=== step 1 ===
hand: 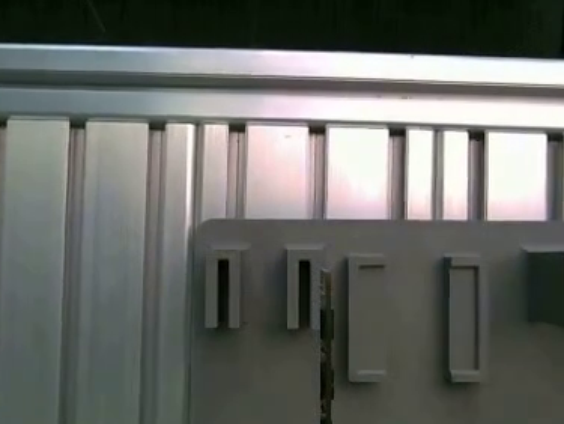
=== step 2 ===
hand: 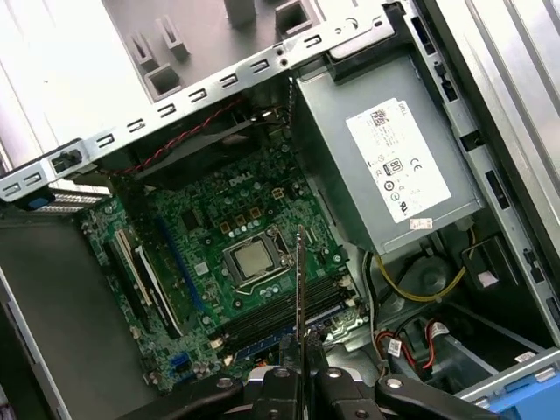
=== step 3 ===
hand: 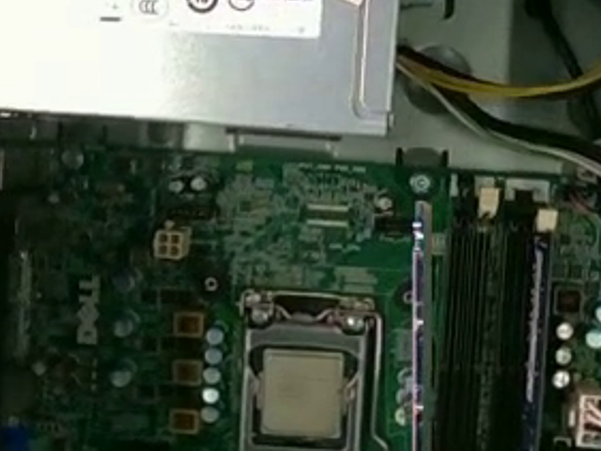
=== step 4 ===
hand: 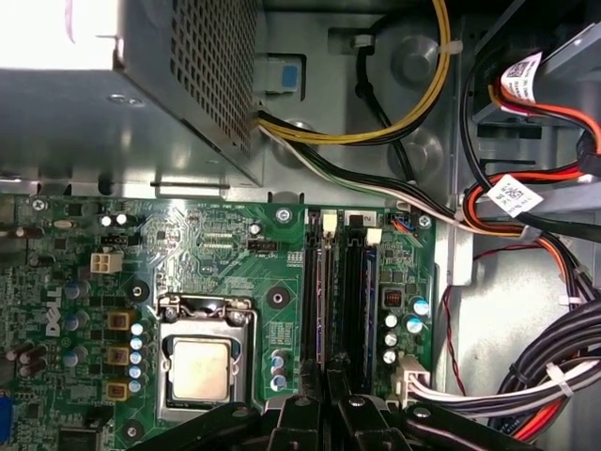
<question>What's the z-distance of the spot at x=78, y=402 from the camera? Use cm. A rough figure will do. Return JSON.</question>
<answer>{"result_cm": 20}</answer>
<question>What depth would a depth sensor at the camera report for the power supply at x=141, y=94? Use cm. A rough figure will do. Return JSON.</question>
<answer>{"result_cm": 7}</answer>
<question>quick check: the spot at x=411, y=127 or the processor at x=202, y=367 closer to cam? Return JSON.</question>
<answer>{"result": "spot at x=411, y=127"}</answer>
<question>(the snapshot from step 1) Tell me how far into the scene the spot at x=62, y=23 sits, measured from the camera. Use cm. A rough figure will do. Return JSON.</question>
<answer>{"result_cm": 112}</answer>
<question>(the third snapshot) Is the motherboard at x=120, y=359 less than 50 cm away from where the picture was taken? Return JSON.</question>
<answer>{"result": true}</answer>
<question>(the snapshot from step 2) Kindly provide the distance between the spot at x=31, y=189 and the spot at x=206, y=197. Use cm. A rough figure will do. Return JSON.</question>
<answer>{"result_cm": 18}</answer>
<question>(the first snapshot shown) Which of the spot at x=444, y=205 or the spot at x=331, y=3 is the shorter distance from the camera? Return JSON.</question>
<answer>{"result": "spot at x=444, y=205"}</answer>
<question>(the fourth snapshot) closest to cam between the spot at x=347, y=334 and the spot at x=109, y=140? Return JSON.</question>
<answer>{"result": "spot at x=109, y=140"}</answer>
